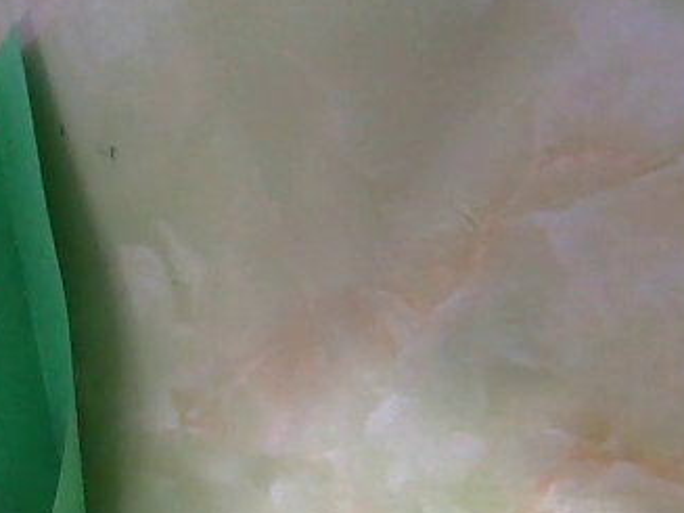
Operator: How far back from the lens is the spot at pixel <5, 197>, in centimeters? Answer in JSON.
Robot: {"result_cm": 17.1}
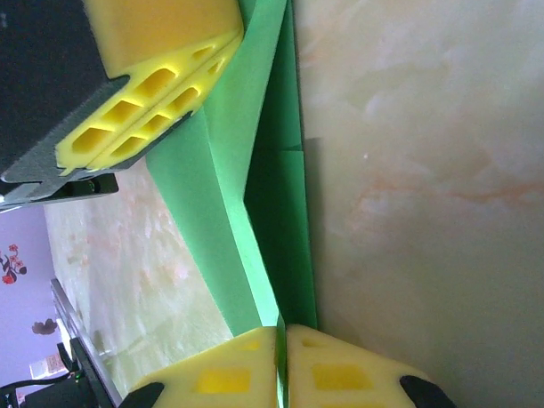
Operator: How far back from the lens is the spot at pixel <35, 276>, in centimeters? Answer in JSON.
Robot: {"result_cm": 62.2}
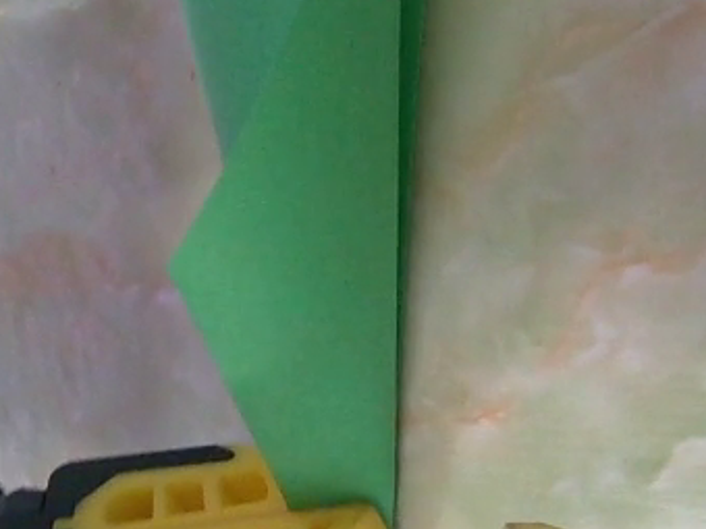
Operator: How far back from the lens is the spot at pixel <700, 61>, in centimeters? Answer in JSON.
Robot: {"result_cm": 11.0}
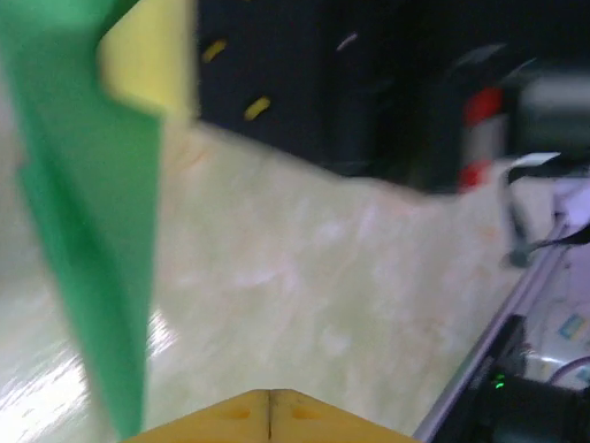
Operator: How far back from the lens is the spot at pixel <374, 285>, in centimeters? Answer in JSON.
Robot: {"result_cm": 25.3}
